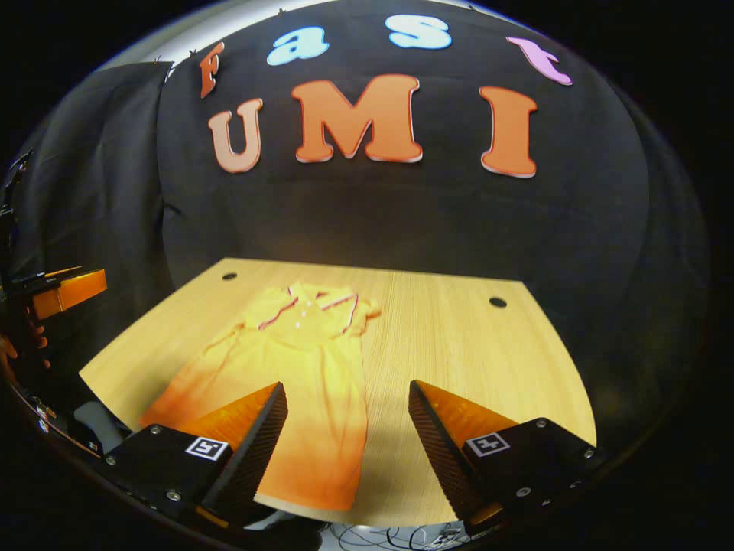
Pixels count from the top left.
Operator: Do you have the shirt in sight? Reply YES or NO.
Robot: YES
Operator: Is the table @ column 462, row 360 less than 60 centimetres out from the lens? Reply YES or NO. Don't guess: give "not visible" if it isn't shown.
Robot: YES
